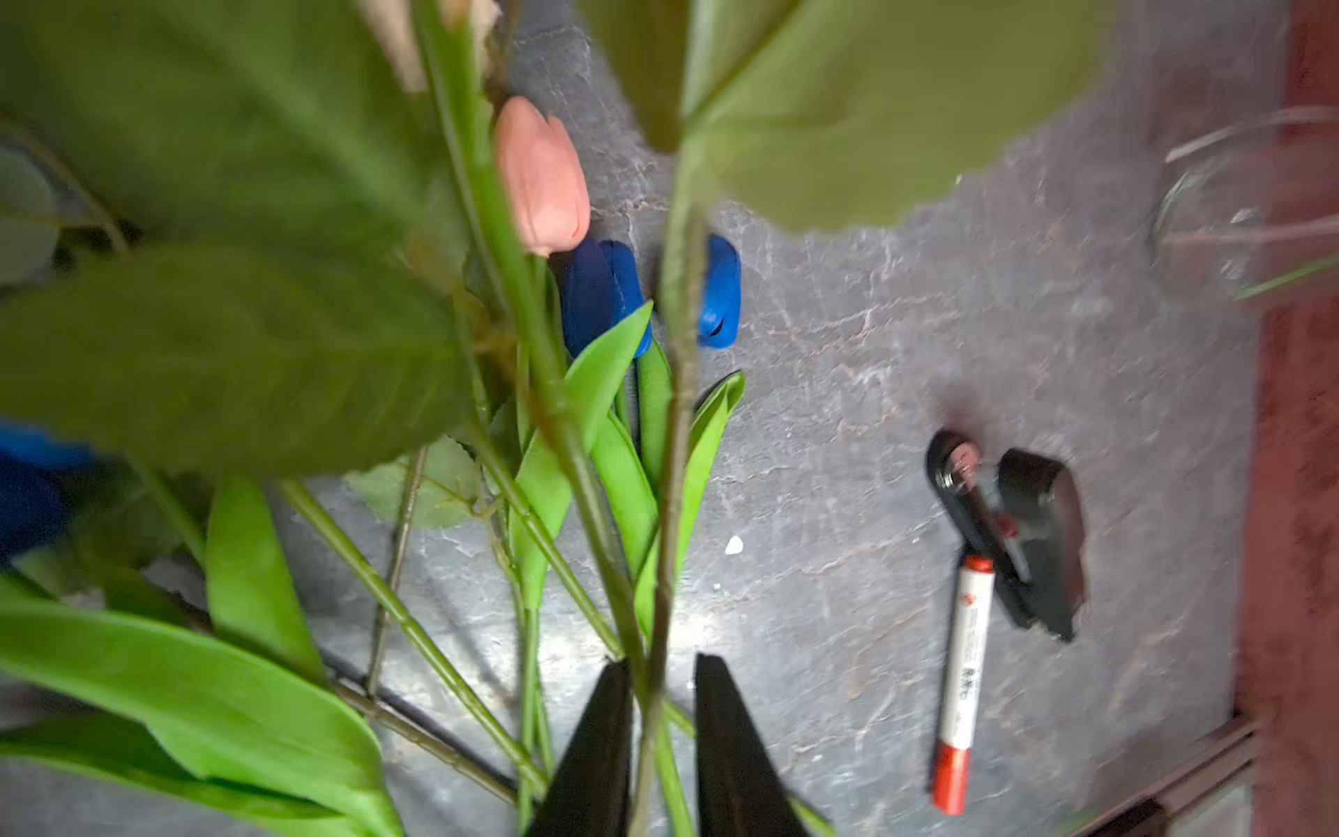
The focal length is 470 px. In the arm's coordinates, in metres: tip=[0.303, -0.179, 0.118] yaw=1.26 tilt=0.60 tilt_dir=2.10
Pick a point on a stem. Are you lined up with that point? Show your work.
Stem: pixel (295, 492)
Spot straight below the gripper: (569, 555)
Error right in the picture ≈ -0.081 m
Error up in the picture ≈ 0.027 m
Picture right, in the arm's axes = (cos(yaw), sin(yaw)) = (cos(1.26), sin(1.26)) = (0.306, 0.952)
Picture up, in the arm's axes = (-sin(yaw), cos(yaw)) = (-0.952, 0.306)
Move = error right × picture right + error up × picture up = -0.081 × (0.306, 0.952) + 0.027 × (-0.952, 0.306) = (-0.050, -0.069) m
Target = tip + move = (0.303, -0.179) + (-0.050, -0.069) = (0.253, -0.248) m
Length of the move = √((-0.050)² + (-0.069)²) = 0.085 m
Lined up (within 0.02 m)? 0.085 ≥ 0.02, so no
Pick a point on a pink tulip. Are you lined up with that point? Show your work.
Pink tulip: pixel (532, 144)
Spot straight below the gripper: (569, 555)
Error right in the picture ≈ -0.013 m
Error up in the picture ≈ 0.130 m
Picture right, in the arm's axes = (cos(yaw), sin(yaw)) = (cos(1.26), sin(1.26)) = (0.306, 0.952)
Picture up, in the arm's axes = (-sin(yaw), cos(yaw)) = (-0.952, 0.306)
Move = error right × picture right + error up × picture up = -0.013 × (0.306, 0.952) + 0.130 × (-0.952, 0.306) = (-0.128, 0.027) m
Target = tip + move = (0.303, -0.179) + (-0.128, 0.027) = (0.175, -0.152) m
Length of the move = √((-0.128)² + 0.027²) = 0.131 m
Lined up (within 0.02 m)? 0.131 ≥ 0.02, so no
